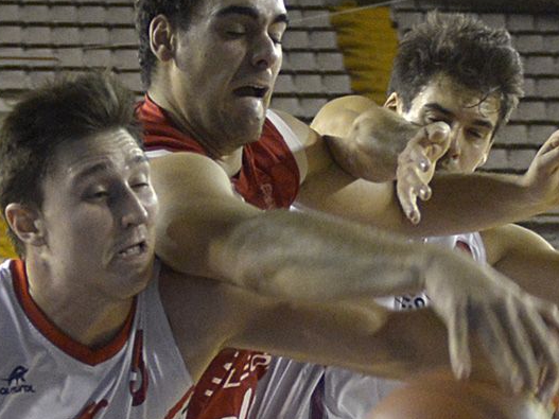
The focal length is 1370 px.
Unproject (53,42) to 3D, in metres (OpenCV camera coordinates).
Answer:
(-3.01, -2.22, 18.23)

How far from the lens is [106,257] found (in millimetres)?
2240

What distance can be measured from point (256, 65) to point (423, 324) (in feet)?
1.97

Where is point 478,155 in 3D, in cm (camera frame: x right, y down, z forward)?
(54, -15, 376)

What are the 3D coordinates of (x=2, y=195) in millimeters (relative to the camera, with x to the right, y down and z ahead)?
(-485, -24, 2381)

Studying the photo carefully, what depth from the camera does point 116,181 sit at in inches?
89.2

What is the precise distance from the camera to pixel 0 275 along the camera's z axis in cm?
235

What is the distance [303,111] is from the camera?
17925 mm

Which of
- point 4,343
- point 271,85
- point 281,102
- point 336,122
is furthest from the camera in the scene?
point 281,102

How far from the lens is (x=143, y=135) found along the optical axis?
258cm

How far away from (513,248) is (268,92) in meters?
1.29

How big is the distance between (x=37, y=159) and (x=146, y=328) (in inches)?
13.6

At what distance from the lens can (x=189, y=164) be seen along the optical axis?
240cm

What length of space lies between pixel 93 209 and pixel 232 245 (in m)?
0.28

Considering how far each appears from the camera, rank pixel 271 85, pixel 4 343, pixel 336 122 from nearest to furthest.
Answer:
pixel 4 343, pixel 271 85, pixel 336 122

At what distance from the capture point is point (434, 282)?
1727 millimetres

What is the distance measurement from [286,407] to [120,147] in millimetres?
1130

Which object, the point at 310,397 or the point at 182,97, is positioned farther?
the point at 310,397

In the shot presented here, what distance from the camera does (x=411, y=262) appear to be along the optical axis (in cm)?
183

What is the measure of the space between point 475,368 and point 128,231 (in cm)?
60

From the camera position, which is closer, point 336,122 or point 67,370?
point 67,370

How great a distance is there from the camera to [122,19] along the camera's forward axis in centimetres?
1855

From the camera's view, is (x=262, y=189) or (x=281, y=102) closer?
(x=262, y=189)
